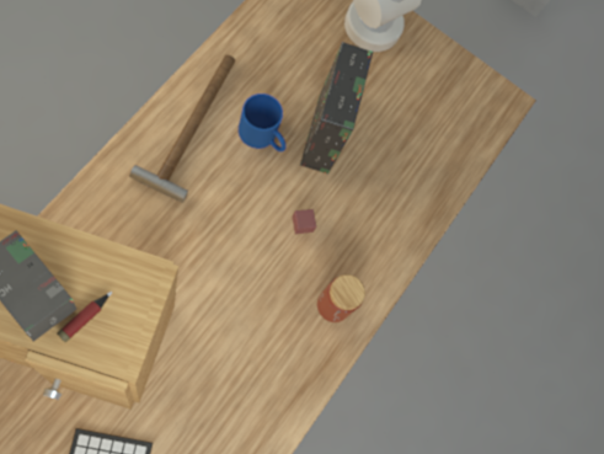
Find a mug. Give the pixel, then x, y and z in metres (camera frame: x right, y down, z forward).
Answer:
[261,117], at (-0.081, -0.218, 1.504)

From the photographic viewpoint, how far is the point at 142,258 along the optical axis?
1087 millimetres

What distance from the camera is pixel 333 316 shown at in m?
1.357

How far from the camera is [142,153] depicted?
1.440 metres

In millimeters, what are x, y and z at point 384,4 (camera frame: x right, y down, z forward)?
(160, -432, 1465)

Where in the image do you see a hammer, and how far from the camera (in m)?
(183,139), 1.436 m

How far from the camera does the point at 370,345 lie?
2061 mm

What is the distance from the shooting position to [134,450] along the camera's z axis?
1261 mm

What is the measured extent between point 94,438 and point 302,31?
2.952 ft

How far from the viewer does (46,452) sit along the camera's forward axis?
4.098 ft

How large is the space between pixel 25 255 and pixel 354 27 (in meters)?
0.877

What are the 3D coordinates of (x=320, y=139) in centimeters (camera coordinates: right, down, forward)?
(3.3, -15.8, 136.7)

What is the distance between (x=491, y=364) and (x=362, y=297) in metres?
0.942

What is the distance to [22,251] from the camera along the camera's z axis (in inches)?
38.94

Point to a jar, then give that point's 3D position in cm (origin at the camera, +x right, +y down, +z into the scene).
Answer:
(341, 298), at (6.7, 12.2, 129.7)

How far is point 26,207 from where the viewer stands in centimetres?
200.8

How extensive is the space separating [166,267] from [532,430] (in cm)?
136.9

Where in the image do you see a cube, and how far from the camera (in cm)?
(304, 222), 141.7 cm
